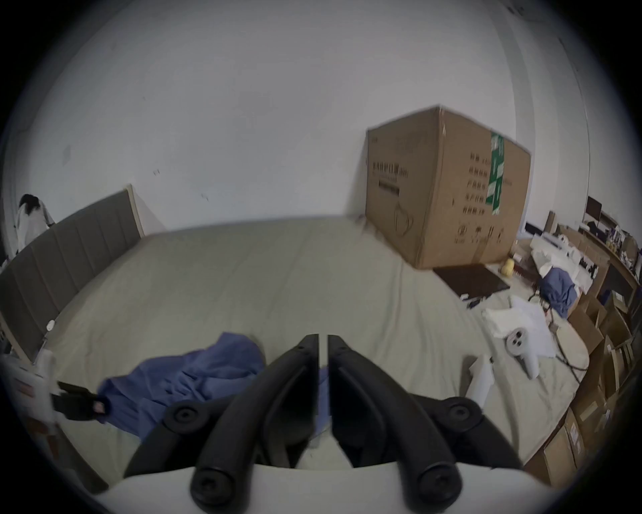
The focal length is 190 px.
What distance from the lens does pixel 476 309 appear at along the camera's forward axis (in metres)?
0.38

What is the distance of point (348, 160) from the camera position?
0.93 m

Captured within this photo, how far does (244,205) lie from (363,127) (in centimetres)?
78.5

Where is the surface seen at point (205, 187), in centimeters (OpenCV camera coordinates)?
(-66.0, -39.7, 91.4)

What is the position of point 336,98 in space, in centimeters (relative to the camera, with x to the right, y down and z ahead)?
(8.0, -81.9, 75.6)

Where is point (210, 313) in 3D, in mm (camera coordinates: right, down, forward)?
(-260, 133, 388)

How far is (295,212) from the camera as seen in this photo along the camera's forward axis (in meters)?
1.05

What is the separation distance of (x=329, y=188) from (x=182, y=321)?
913mm

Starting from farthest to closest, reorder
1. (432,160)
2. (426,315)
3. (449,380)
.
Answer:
(432,160), (426,315), (449,380)

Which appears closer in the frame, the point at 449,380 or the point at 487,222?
the point at 449,380

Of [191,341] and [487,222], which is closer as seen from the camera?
[191,341]

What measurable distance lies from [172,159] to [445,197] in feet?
4.37

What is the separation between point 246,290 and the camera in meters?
0.47

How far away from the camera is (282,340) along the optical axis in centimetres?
33.7

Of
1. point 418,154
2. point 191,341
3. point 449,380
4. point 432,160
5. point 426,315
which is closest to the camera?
point 449,380

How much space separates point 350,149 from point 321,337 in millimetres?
930

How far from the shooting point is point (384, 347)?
0.32 metres

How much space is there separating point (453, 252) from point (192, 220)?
4.381 feet

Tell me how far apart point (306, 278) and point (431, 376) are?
1.259ft

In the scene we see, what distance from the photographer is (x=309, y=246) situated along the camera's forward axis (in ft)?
2.29

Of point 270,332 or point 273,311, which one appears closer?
point 270,332

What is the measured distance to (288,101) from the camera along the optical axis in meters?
0.75

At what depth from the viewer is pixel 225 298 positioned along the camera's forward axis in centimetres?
44.0
